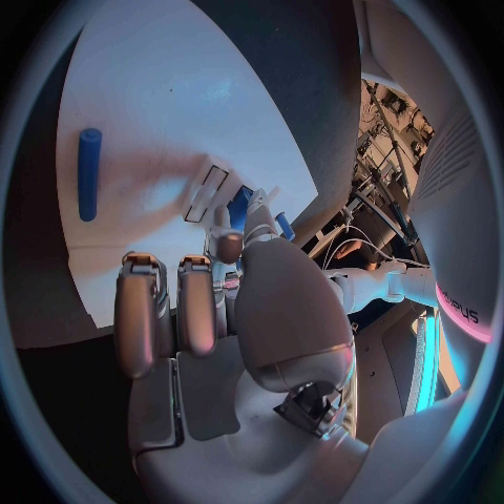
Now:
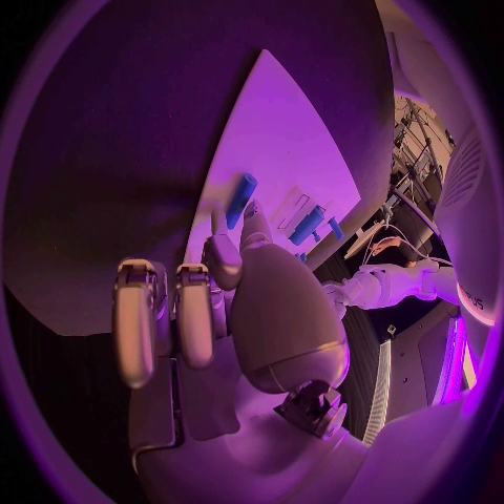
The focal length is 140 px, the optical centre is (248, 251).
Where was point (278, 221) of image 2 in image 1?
[188, 212]
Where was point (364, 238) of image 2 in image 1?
[325, 242]
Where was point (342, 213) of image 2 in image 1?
[295, 210]
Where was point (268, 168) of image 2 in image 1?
[143, 125]
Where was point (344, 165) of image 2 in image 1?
[291, 138]
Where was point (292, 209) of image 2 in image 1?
[204, 194]
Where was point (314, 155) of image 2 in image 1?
[231, 108]
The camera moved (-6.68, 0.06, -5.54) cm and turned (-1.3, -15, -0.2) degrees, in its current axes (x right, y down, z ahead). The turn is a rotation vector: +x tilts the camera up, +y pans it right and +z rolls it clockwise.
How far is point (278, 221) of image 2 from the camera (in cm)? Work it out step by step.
Match in image 1: (188, 212)
Lens distortion: too large to triangulate
Depth by eye ~ 19.5 cm
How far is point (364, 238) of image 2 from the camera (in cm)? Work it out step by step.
Match in image 1: (325, 242)
Lens distortion: too large to triangulate
Depth by eye ~ 134.2 cm
